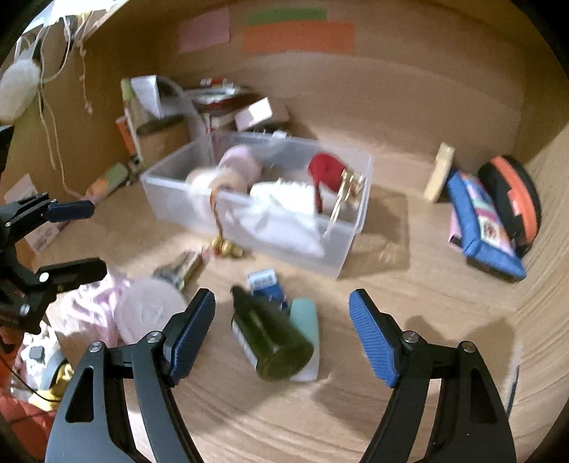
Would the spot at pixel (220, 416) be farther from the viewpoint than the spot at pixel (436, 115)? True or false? false
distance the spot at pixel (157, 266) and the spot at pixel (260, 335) 166 mm
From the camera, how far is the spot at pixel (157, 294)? 152 mm
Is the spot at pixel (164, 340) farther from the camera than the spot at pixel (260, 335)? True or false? false
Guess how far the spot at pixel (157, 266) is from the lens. 225 mm
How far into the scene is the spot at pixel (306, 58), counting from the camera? 281 mm
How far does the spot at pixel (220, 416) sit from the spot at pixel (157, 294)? 108 mm
